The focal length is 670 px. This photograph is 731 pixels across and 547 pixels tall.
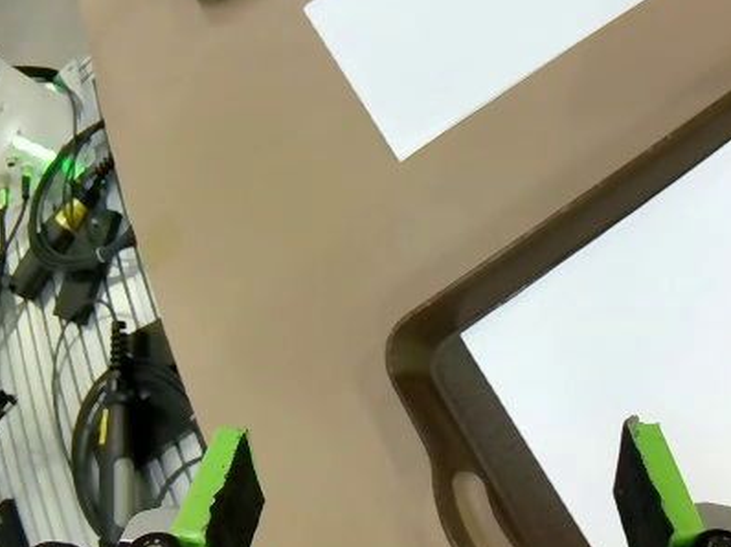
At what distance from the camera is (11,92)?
804 millimetres

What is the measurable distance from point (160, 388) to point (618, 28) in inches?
22.52

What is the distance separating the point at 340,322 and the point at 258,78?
0.25 metres

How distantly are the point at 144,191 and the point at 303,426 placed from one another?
28.7cm

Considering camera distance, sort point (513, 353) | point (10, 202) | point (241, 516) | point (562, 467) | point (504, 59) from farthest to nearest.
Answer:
point (10, 202) > point (504, 59) > point (513, 353) > point (562, 467) > point (241, 516)

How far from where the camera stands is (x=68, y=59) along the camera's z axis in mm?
2391

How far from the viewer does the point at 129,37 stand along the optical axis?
704mm

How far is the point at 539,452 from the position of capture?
388mm

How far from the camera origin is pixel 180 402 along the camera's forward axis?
68.2cm

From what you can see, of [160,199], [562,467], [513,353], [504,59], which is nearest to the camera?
[562,467]

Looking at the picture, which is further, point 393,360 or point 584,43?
point 584,43

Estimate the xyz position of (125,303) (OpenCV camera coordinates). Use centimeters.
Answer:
(-29.0, 3.8, 76.9)

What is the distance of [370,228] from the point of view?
0.49m

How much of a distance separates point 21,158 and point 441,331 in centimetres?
71.0

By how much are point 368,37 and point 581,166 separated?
22.7cm

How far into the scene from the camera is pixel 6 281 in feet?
2.89

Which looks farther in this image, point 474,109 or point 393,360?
point 474,109

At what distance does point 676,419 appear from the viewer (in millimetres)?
358

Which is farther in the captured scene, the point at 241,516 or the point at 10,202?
the point at 10,202

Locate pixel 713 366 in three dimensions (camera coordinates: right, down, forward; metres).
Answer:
(0.207, 0.058, 0.358)

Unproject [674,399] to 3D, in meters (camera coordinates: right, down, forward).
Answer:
(0.183, 0.077, 0.362)

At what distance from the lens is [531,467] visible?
0.39 m

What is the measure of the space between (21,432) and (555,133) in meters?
0.76
